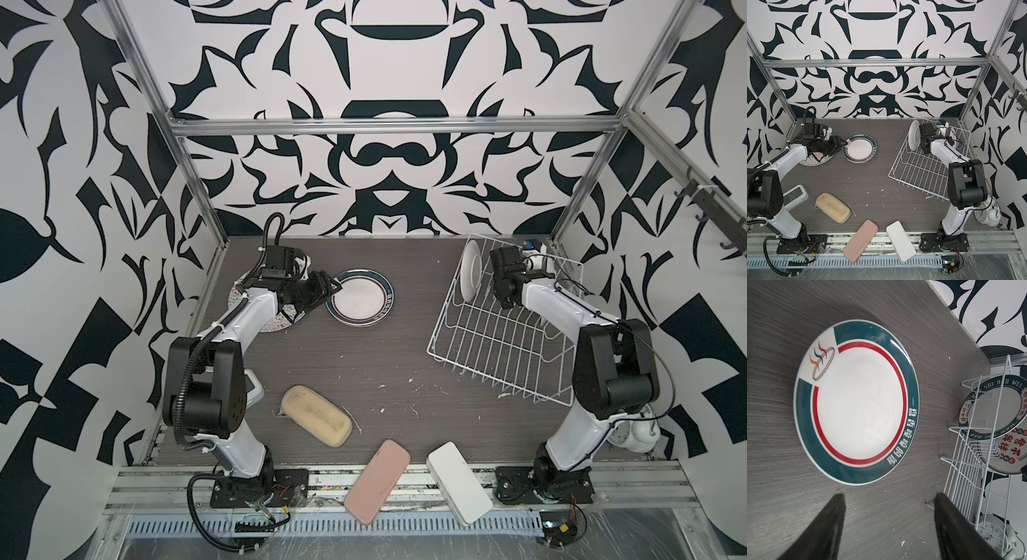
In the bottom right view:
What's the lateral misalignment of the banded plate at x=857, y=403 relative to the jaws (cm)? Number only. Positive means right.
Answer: -4.0
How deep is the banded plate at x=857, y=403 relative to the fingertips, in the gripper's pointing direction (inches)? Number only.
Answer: 5.3
